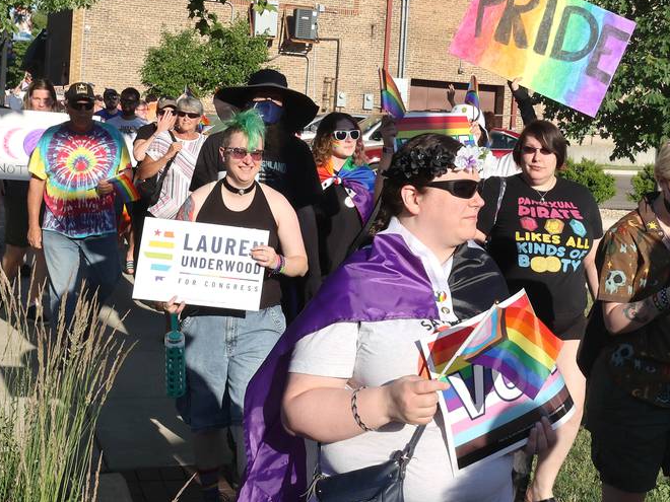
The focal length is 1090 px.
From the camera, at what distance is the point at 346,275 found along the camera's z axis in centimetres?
306

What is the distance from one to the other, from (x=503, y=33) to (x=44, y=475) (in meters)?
3.47

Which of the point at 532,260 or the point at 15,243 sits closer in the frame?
the point at 532,260

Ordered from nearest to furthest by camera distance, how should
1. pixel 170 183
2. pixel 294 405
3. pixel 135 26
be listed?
1. pixel 294 405
2. pixel 170 183
3. pixel 135 26

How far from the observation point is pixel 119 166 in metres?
7.70

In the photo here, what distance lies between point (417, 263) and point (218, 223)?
7.19 ft

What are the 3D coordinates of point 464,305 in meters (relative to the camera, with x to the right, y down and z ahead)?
(0.38, 0.16, 3.17)

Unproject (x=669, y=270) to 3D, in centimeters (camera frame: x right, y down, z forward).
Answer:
(135, 8, 436)

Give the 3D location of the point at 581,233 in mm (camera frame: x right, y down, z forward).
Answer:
(1204, -84, 5309)

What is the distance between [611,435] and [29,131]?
23.4 ft

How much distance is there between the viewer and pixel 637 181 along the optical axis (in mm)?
20363

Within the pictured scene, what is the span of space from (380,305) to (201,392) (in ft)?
7.36

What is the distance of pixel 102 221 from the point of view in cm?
756

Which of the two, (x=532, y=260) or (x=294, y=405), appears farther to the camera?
(x=532, y=260)

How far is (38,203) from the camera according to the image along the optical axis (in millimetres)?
7628

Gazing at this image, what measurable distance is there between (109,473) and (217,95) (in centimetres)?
219

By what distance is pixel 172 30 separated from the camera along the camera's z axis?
35.9 metres

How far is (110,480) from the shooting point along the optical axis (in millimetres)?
5341

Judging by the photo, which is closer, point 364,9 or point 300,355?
point 300,355

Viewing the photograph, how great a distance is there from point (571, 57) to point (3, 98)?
17.9 meters

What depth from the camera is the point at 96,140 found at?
25.1 feet

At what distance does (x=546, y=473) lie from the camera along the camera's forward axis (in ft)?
17.5

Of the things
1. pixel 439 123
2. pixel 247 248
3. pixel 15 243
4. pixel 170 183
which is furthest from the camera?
pixel 15 243
